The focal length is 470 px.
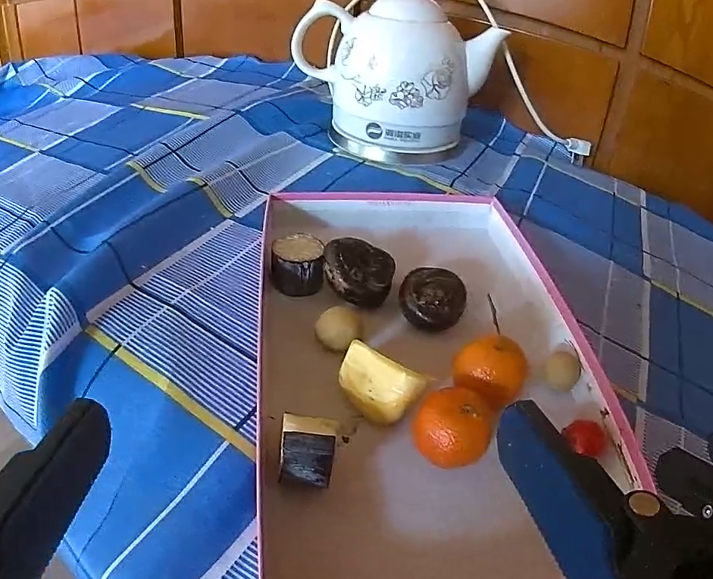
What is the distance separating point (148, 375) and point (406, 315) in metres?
0.157

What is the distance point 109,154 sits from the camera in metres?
0.453

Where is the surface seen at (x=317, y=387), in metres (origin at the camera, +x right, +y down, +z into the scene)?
(-0.021, 0.054, 0.252)

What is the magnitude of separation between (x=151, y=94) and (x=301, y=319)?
1.747 ft

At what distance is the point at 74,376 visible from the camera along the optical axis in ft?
0.793

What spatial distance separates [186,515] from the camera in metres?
0.194

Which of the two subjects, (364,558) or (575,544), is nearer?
(575,544)

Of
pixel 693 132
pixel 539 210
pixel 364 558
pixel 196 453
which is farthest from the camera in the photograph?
pixel 693 132

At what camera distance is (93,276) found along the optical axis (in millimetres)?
272

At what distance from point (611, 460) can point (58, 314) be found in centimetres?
33.4

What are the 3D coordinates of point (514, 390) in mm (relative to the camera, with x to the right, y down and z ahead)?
(84, 54, 234)

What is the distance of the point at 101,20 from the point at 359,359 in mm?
1030

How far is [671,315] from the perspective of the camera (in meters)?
0.340

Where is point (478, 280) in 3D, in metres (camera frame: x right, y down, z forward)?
(0.090, -0.006, 0.334)

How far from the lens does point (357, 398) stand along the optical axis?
0.233 meters

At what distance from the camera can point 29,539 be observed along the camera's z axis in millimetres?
60

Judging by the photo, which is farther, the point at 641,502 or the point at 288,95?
the point at 288,95

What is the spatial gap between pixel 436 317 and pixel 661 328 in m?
0.213

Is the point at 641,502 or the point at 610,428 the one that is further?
the point at 610,428

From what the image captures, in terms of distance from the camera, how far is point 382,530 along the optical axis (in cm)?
19.3

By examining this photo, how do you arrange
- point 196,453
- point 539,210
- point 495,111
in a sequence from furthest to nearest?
1. point 495,111
2. point 539,210
3. point 196,453

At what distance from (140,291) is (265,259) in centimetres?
9.2

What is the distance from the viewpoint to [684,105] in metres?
0.453
